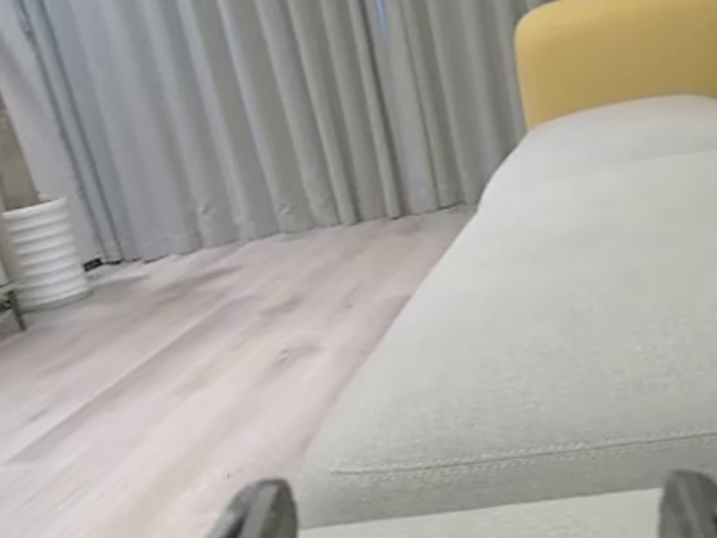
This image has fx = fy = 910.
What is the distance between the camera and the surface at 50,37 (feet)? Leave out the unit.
13.1

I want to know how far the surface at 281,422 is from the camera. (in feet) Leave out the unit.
5.6

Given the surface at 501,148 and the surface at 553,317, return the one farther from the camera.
surface at 501,148

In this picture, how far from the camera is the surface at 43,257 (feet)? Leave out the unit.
11.0

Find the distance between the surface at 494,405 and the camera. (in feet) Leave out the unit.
2.1

